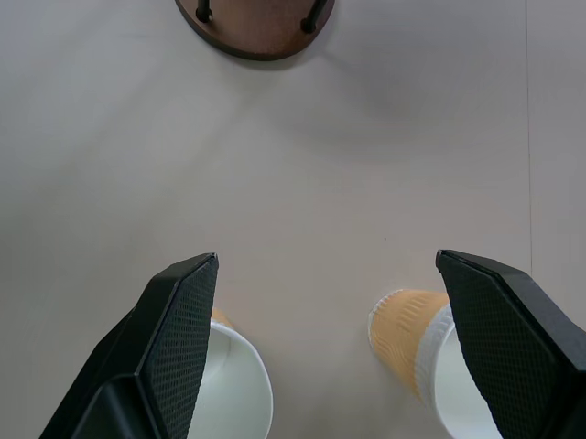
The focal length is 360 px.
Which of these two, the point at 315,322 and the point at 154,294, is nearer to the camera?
the point at 154,294

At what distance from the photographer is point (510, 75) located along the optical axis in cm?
28.3

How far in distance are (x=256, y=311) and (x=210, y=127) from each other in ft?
0.386

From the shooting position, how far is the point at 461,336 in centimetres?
9.1

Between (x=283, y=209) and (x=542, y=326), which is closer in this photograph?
(x=542, y=326)

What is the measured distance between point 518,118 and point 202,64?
24.6 centimetres

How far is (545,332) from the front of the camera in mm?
62

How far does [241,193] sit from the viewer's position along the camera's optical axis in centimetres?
22.4

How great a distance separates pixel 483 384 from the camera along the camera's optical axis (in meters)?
0.080

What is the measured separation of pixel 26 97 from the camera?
0.194 meters

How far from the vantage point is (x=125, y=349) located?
61 millimetres

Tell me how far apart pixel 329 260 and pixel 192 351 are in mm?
167

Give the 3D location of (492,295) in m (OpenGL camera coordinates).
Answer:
(0.043, -0.016, -0.076)

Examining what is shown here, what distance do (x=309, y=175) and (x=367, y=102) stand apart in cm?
6.6

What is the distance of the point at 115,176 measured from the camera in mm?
206

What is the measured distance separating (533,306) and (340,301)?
0.590 feet

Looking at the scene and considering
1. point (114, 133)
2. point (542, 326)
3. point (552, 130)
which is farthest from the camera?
point (552, 130)

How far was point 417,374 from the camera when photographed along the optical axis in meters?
0.167

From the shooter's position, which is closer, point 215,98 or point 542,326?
point 542,326

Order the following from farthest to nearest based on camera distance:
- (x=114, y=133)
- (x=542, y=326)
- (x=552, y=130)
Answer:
(x=552, y=130) → (x=114, y=133) → (x=542, y=326)

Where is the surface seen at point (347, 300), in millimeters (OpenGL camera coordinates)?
(40, -55, -244)

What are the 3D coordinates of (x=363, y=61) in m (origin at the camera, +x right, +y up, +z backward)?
(0.052, 0.108, -0.246)

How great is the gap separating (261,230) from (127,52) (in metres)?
0.131
